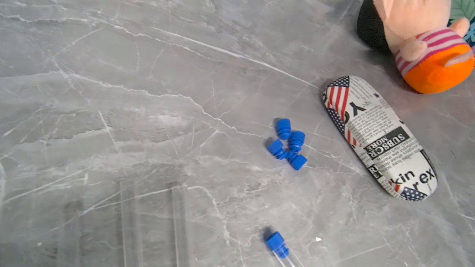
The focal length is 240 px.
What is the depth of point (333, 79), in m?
0.348
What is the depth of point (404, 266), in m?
0.251
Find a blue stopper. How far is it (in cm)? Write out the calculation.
Position in the image: (276, 241)
Edge pixels: (270, 236), (287, 256)
Span in pixels = sqrt((287 - 270)**2 + (256 - 236)**2) = 26 px
Physical span ~ 2.3 cm
Depth = focal length * physical span / span in pixels = 240 * 2.3 / 26 = 21.2 cm
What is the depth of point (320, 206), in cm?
26.1
